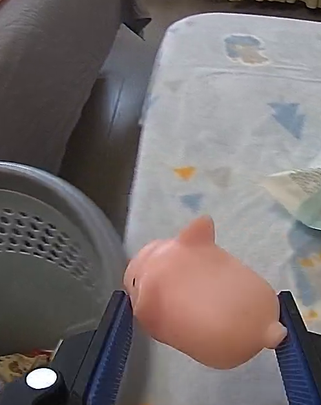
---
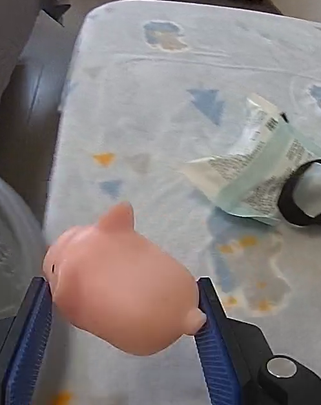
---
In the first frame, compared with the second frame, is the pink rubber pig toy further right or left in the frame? Right.
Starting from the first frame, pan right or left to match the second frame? Right.
